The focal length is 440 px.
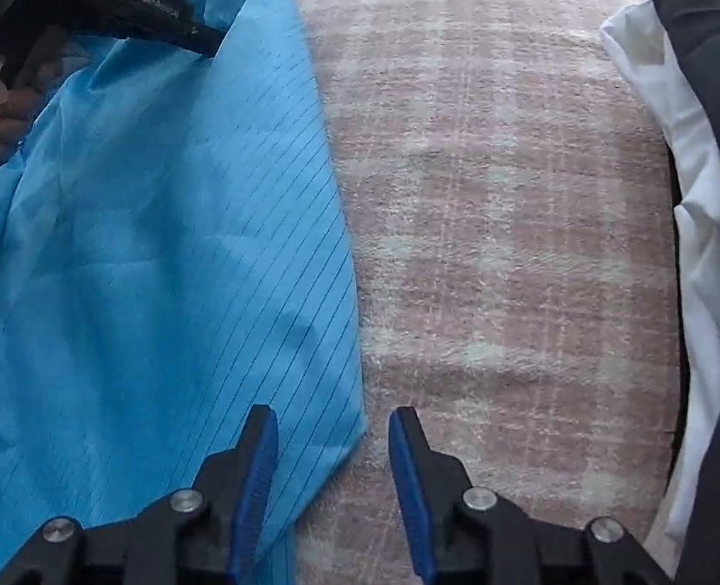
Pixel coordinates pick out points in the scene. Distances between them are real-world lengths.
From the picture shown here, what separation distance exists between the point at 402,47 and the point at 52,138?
0.270 meters

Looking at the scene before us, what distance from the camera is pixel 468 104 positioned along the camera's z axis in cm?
21.2

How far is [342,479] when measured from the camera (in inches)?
6.08

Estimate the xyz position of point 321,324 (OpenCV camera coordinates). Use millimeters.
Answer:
(-14, 12, 163)

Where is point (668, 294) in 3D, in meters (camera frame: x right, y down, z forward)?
(0.124, 0.000, 0.143)

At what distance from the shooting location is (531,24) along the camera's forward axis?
0.754ft

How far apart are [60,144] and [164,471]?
0.253m

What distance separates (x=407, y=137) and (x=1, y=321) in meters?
0.279

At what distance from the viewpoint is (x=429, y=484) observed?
82mm

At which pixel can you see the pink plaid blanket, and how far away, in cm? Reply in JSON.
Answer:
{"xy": [508, 187], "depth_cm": 18.4}

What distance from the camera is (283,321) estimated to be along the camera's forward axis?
16.1 centimetres

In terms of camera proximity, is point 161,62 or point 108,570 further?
point 161,62

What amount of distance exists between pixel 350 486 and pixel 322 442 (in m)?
0.022

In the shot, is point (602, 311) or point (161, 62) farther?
point (161, 62)

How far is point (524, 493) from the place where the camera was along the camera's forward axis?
5.15 inches

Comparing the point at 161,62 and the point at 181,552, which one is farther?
the point at 161,62

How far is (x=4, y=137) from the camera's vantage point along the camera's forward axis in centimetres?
14.1

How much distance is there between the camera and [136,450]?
16.6 cm
